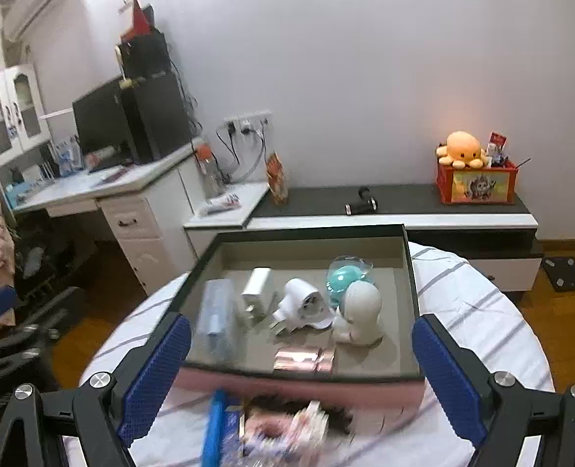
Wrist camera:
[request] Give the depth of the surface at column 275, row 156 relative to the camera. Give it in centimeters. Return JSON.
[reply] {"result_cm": 131.1}
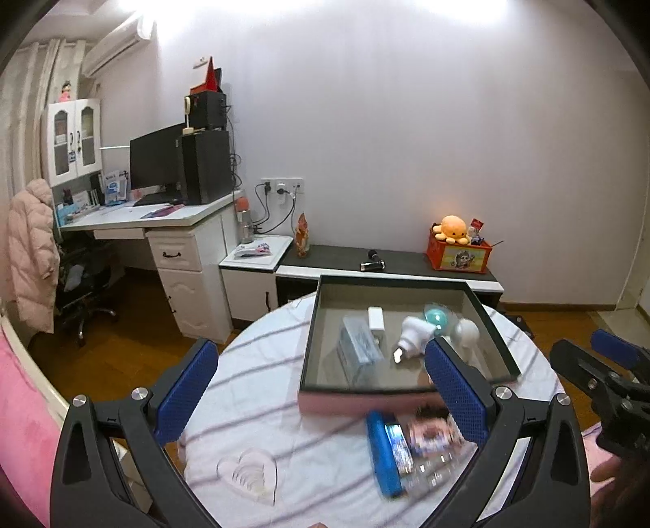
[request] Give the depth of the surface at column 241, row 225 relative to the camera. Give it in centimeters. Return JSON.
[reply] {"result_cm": 136.6}
